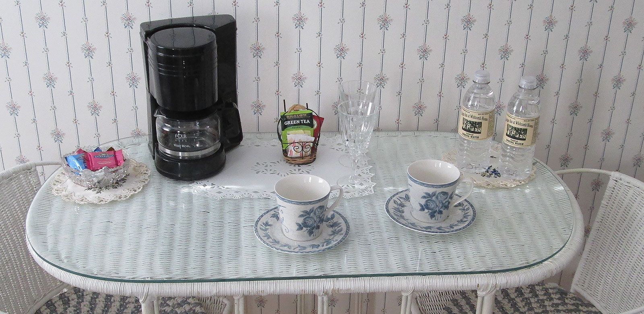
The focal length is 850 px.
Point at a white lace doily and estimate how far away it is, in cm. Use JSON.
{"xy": [272, 166], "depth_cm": 163.1}
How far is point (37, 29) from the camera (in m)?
1.688
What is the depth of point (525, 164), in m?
1.626
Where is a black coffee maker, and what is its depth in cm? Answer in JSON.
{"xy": [190, 93], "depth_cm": 147.9}
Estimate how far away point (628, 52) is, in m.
1.780
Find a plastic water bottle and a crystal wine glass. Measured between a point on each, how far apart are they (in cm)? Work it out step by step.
Plastic water bottle: at (521, 131), depth ≈ 154.7 cm
Crystal wine glass: at (356, 134), depth ≈ 158.6 cm
Gap in the image plane ≈ 29.9 cm
Depth gap = 158.6 − 154.7 = 3.9 cm
Straight-line distance = √(gap in the image plane² + depth gap²) = √(29.9² + 3.9²) = 30.2 cm
